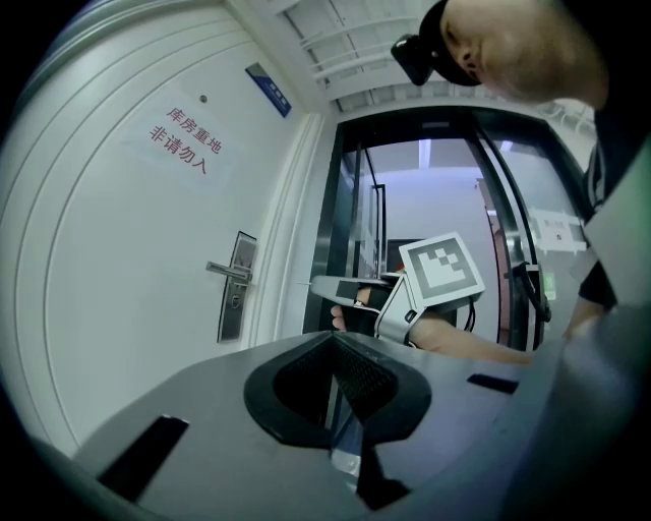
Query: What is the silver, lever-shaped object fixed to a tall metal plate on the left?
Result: a door handle
Query: Of the lock plate at (236, 288) and the surface at (202, 209), which has the smaller depth?
Result: surface at (202, 209)
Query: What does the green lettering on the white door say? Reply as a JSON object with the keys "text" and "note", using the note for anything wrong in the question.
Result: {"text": "库房重地 非请勿入", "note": "The lettering on the white door is red, not green."}
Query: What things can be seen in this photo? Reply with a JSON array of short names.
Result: ["white door", "door handle", "red Chinese lettering", "blue sign", "dark-framed glass door", "person wearing a dark cap", "hand-held device with a checkered marker", "ceiling light", "gripper"]
Query: What distance is the surface at (340, 386) from the camera at (millimetres)? Number only.
Result: 90
